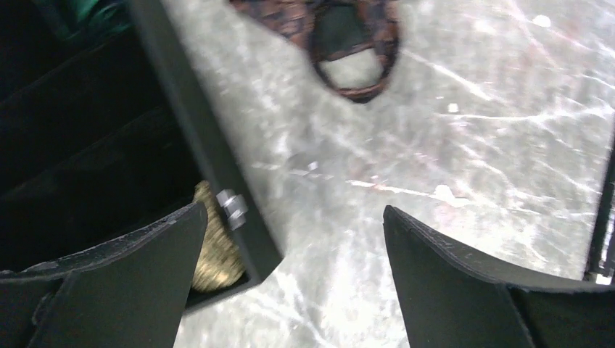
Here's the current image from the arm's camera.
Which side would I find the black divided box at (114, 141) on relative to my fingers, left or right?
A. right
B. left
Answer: B. left
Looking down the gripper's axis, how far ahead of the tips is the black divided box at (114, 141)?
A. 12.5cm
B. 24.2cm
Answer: A. 12.5cm
